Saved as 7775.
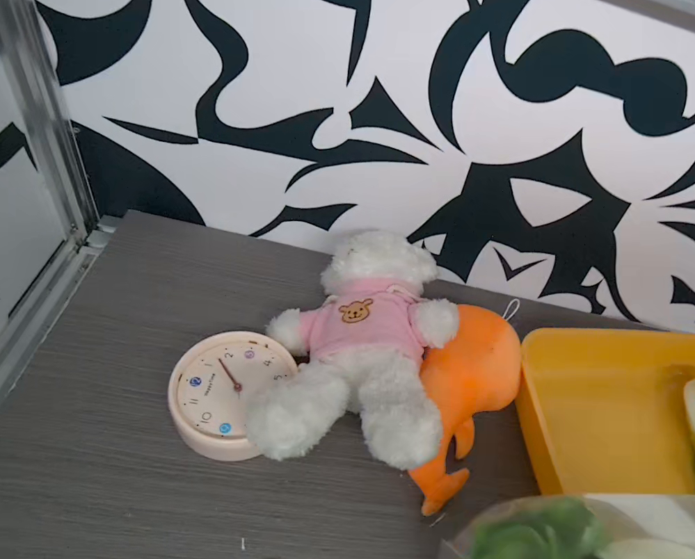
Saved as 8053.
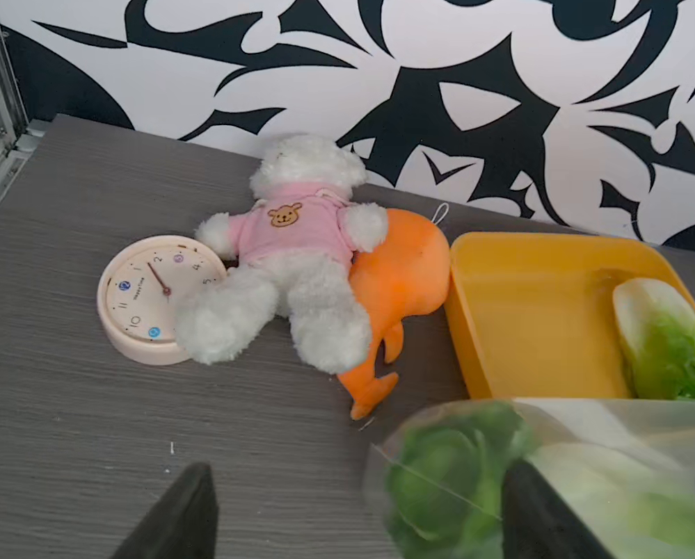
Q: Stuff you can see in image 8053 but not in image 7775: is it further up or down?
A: down
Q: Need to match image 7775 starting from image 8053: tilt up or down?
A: up
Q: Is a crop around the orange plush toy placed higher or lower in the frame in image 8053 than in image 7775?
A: higher
